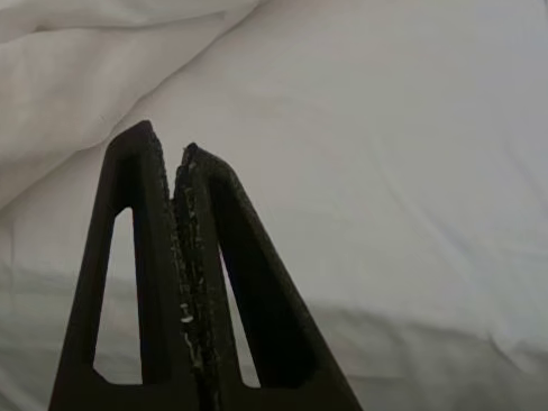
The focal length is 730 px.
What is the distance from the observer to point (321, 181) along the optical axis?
495 millimetres

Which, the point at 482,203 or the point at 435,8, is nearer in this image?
the point at 482,203

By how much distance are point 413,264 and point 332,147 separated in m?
0.098

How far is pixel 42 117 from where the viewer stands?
0.410 meters

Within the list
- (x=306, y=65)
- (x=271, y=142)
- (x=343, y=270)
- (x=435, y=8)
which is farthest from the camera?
(x=435, y=8)

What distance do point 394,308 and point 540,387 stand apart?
10.7 cm

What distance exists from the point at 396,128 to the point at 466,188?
64 millimetres

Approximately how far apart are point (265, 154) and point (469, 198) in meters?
0.135

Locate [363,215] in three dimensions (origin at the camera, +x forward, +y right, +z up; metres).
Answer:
(0.485, 0.054, -0.006)

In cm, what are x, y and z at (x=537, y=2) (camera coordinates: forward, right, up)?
(67.9, 22.1, 17.5)

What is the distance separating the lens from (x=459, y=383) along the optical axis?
1.598 ft

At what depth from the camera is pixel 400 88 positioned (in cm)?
57.1

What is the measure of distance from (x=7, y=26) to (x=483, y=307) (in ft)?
1.104

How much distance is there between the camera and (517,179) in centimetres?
52.4

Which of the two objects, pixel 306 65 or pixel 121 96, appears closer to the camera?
pixel 121 96

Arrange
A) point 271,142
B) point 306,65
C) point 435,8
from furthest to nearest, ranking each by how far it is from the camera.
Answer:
point 435,8 > point 306,65 > point 271,142

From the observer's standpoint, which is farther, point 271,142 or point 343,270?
point 271,142

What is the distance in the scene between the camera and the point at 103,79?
447 millimetres

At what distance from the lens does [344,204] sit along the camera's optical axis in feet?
1.596

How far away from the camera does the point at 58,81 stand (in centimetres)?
41.7

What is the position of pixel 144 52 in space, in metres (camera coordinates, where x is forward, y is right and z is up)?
(0.472, -0.087, 0.102)

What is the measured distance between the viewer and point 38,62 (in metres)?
0.406

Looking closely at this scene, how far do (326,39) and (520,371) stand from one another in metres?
0.286
